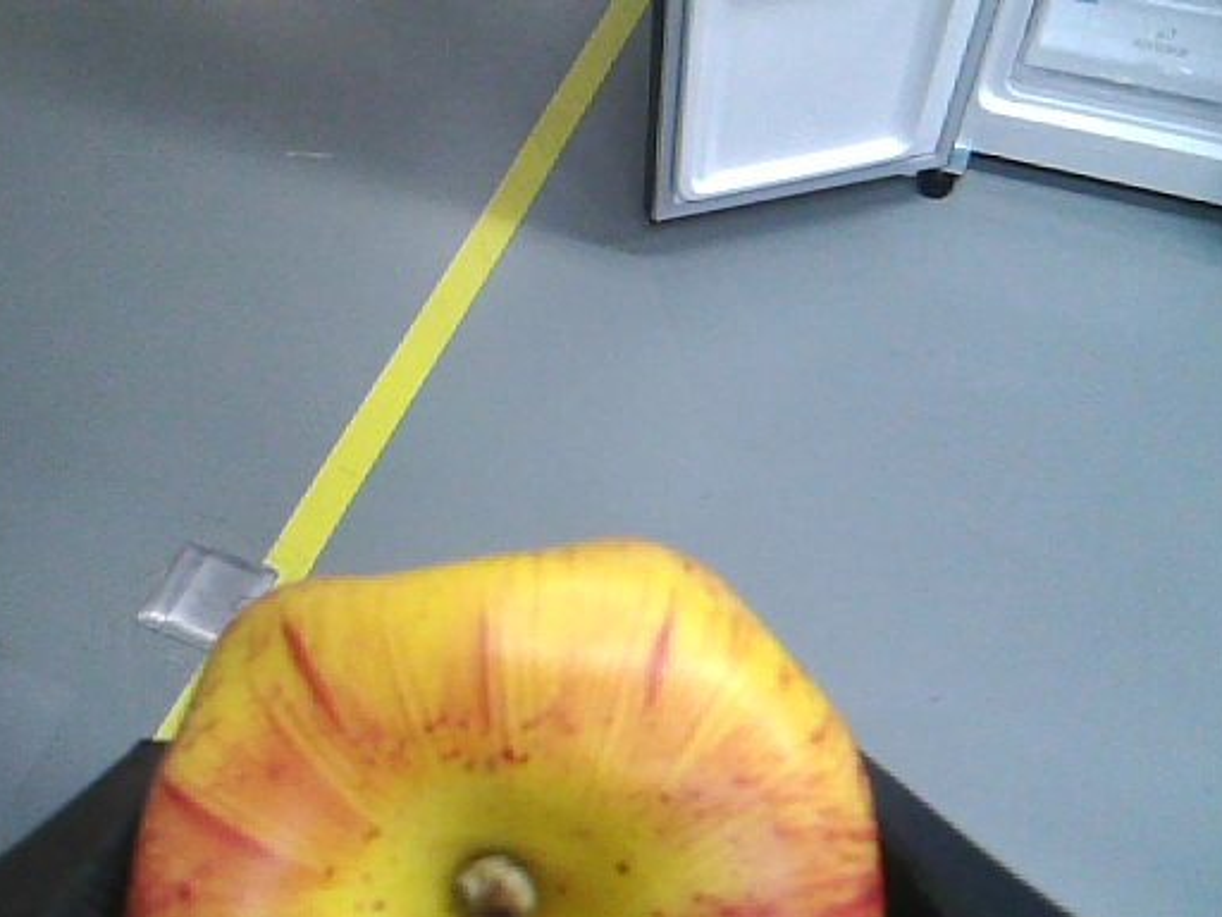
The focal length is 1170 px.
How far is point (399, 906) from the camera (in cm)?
9.9
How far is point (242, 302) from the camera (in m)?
1.53
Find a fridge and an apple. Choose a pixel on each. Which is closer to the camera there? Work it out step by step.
Fridge: at (781, 96), depth ≈ 135.8 cm
Apple: at (504, 865), depth ≈ 10.2 cm
Comparison: 10.2 < 135.8
Closer to the camera: apple
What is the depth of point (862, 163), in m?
1.45
